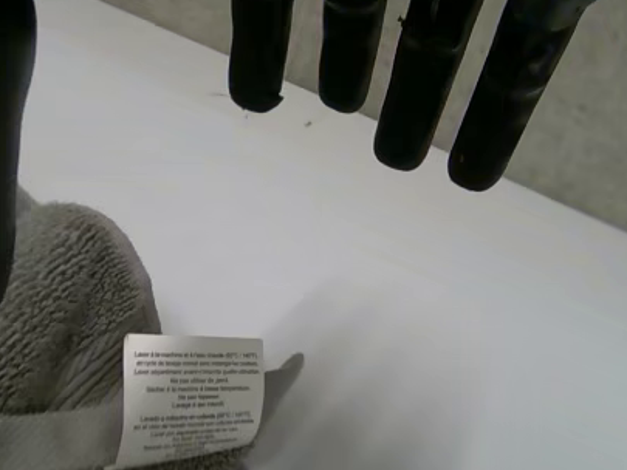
(1) Work out how far the spot at pixel (493, 258) is from the camera's viewpoint. Report lengths in centimeters. Answer in a sentence.
Solution: Relative to the camera, the spot at pixel (493, 258) sits at a depth of 46.5 cm.
(2) What distance separates the spot at pixel (493, 258) from the spot at pixel (595, 416), in centimeters? Answer in a sentence.
Solution: The segment joining the spot at pixel (493, 258) and the spot at pixel (595, 416) has a length of 14.9 cm.
(3) Please report the distance between the lens and the spot at pixel (572, 73). Report lengths in centimeters. Answer in a sentence.
Solution: Seen from the camera, the spot at pixel (572, 73) lies at a depth of 57.1 cm.
(4) What distance is the spot at pixel (516, 271) from the camera at, in centimeters? Answer in a sentence.
Solution: The spot at pixel (516, 271) is at a depth of 45.9 cm.
(5) Where along the depth axis is the spot at pixel (311, 13), counting from the camera, in centimeters? Answer in a sentence.
Solution: The spot at pixel (311, 13) is at a depth of 65.5 cm.
(6) What's the depth to the spot at pixel (595, 416), in centimeters? Answer in a sentence.
Solution: From the viewpoint of this photo, the spot at pixel (595, 416) is 34.2 cm away.
